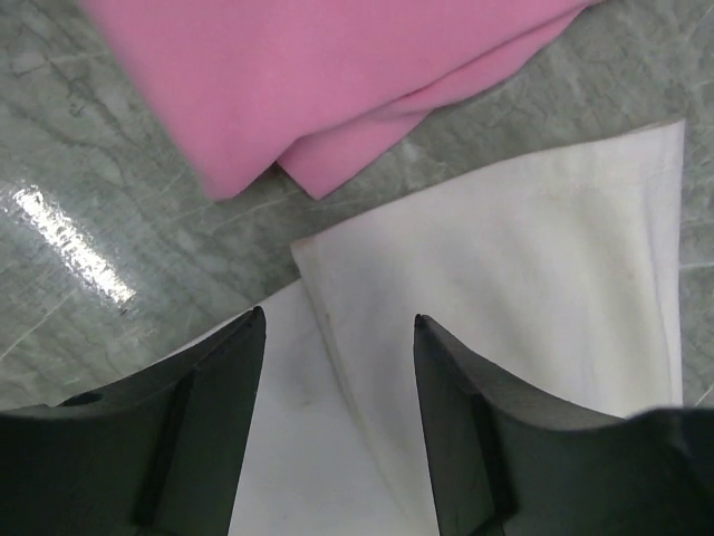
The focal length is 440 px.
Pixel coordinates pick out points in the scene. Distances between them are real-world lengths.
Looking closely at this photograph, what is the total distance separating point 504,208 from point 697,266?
126mm

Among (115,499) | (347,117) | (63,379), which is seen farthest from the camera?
(63,379)

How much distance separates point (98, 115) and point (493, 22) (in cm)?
15.1

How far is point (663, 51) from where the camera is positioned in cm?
20.9

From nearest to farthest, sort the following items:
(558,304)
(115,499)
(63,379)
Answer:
(115,499), (63,379), (558,304)

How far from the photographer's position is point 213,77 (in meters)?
0.136

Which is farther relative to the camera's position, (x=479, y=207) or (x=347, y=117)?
(x=479, y=207)

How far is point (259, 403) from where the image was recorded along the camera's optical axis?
0.198 meters

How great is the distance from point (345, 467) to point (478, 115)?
0.585ft

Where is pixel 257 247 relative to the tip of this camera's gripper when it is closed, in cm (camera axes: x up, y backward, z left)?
(2.8, -3.6, 3.6)

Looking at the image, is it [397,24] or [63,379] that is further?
[63,379]

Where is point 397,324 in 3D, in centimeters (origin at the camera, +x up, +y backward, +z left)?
(-2.5, -20.6, -2.0)

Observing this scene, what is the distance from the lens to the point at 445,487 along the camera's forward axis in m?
0.097

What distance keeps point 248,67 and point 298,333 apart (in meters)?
0.110

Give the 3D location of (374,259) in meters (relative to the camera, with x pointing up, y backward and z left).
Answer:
(0.005, -0.197, -0.008)

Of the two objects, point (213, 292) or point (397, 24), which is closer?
point (397, 24)

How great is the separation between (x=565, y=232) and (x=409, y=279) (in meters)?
0.083

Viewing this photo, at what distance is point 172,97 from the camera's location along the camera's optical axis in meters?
0.136

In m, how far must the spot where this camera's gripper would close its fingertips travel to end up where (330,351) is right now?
0.056

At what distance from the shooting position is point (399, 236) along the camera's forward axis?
0.649 ft

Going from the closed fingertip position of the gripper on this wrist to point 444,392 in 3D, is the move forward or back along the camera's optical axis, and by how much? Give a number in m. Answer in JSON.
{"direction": "back", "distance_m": 0.049}

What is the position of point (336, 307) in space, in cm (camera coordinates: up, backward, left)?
(-1.7, -19.8, 0.9)

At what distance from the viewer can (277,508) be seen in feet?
0.694

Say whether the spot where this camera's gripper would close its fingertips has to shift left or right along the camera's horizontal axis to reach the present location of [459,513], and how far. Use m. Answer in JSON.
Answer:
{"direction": "right", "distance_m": 0.026}

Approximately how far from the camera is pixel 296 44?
5.55 inches

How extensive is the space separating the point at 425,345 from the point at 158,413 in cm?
7.6

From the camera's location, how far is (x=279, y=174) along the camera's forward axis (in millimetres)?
181
